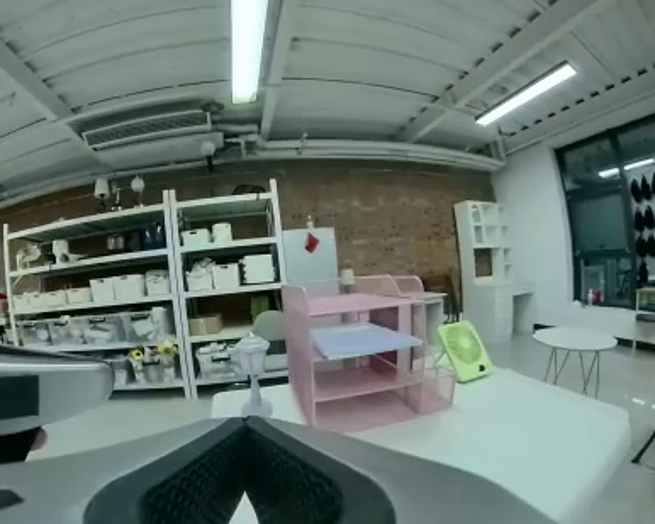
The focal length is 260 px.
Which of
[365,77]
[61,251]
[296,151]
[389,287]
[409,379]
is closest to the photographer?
[409,379]

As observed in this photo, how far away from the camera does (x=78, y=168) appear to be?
87.71 inches

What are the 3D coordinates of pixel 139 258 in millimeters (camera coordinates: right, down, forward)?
(-1757, -75, 1997)

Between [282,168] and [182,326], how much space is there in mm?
2262

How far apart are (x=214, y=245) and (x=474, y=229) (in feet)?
11.692

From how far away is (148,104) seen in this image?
1.935m

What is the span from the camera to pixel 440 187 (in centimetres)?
398.0

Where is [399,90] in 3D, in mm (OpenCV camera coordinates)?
(871, -1847, 2672)

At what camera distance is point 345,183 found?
3435 millimetres

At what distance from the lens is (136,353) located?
5.724 ft

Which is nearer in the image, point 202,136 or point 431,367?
point 431,367

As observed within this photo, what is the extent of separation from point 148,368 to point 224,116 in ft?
9.181

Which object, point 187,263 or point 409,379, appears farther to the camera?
point 187,263

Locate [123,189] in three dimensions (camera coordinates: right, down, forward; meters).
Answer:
(-2.345, -0.969, 2.368)

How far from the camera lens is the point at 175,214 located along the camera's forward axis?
207.0 cm

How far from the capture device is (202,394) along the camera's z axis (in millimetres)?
2055

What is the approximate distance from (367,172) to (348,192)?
1.431 feet

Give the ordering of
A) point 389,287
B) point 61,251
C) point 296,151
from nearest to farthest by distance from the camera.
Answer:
point 389,287
point 61,251
point 296,151

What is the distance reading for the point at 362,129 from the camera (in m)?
3.477

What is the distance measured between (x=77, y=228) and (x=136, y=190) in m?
0.775

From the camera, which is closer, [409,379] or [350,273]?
[409,379]

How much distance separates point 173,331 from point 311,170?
2.555 m

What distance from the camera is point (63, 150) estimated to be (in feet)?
6.160
